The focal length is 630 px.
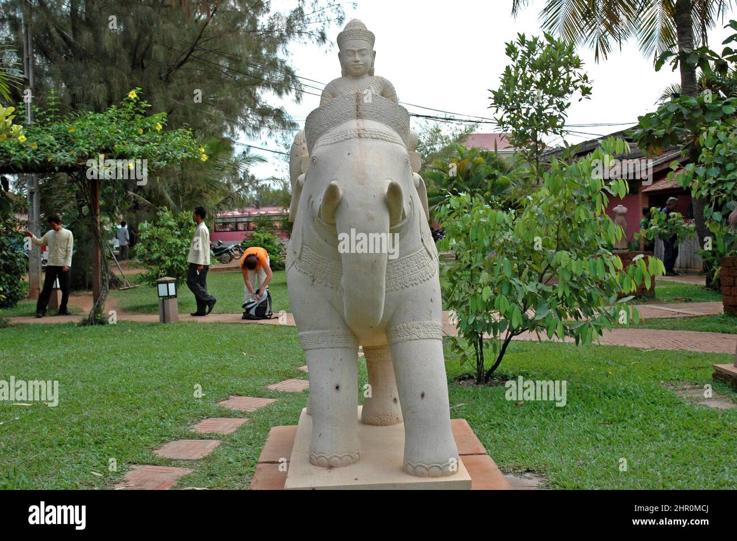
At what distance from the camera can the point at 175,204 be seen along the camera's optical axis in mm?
16469

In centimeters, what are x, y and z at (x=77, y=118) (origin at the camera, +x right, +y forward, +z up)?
(-437, 944, 229)

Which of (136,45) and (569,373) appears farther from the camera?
(136,45)

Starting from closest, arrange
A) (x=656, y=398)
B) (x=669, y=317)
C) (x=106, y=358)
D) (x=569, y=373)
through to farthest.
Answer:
1. (x=656, y=398)
2. (x=569, y=373)
3. (x=106, y=358)
4. (x=669, y=317)

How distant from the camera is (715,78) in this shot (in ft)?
24.4

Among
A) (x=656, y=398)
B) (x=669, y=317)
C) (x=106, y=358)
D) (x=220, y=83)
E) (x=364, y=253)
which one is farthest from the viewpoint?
(x=220, y=83)

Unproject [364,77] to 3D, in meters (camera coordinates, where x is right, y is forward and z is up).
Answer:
(-0.02, 2.80, 0.86)

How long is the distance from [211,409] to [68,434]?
105 centimetres

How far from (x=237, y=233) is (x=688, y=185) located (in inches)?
1132

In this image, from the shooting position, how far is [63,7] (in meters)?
14.5

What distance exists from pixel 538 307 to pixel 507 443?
1176 mm

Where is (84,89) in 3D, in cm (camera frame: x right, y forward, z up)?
(-634, 1401, 404)

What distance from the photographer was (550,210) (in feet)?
15.5

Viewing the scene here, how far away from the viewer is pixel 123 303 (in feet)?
40.4

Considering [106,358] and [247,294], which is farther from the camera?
[247,294]

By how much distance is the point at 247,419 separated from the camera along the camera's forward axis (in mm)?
4691

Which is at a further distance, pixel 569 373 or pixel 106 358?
pixel 106 358

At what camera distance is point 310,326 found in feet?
8.51

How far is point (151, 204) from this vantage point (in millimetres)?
15469

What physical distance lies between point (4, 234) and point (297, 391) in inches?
316

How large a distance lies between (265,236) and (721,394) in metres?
14.5

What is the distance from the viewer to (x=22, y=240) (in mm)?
11875
